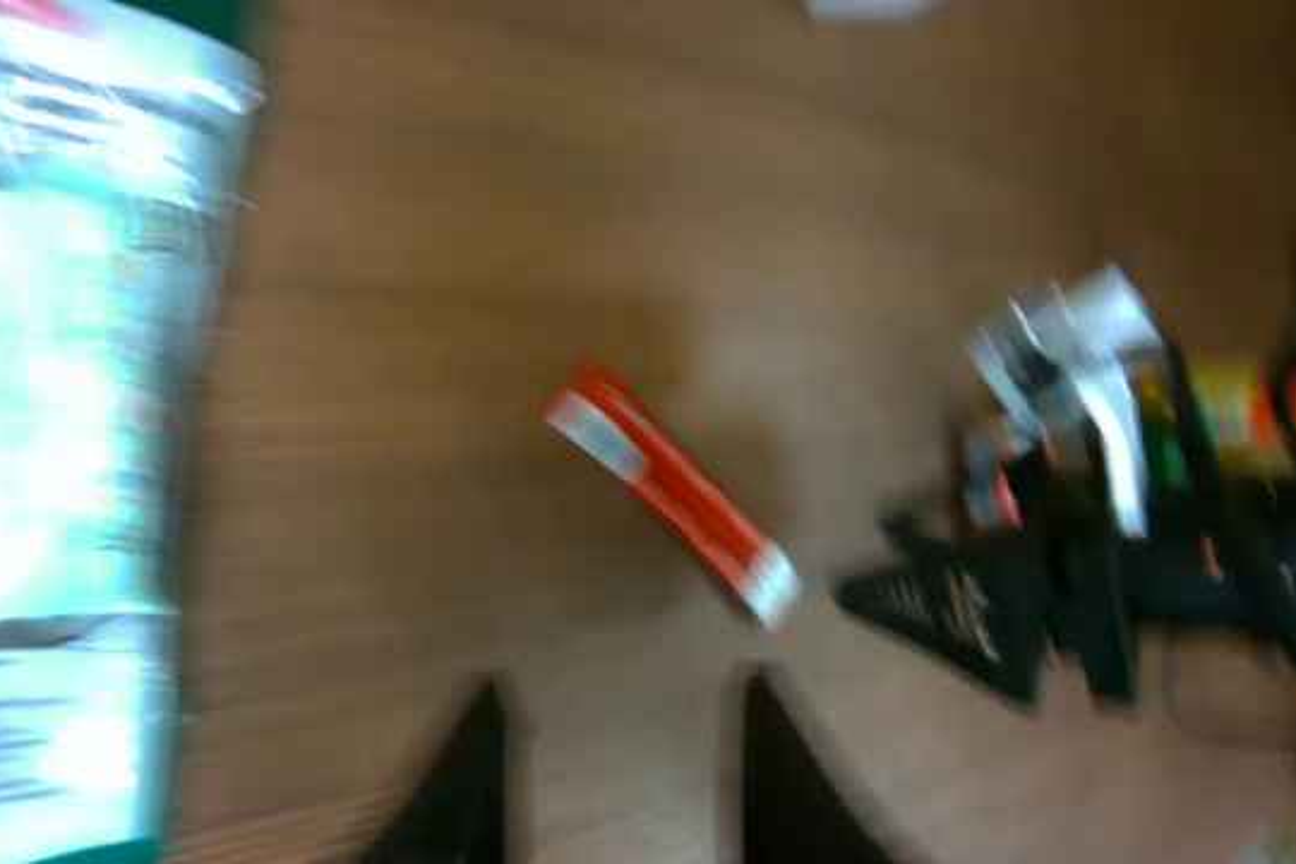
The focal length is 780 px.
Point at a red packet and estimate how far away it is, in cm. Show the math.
Position in the image: (598, 416)
Opposite edges: (660, 517), (703, 471)
Apparent size = sqrt((703 - 660)^2 + (517 - 471)^2) = 63 px
Actual size: about 2.7 cm
Depth = focal length * actual size / apparent size = 780 * 2.7 / 63 = 33.4 cm
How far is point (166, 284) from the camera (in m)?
0.227
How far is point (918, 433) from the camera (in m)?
0.428
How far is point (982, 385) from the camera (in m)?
0.460
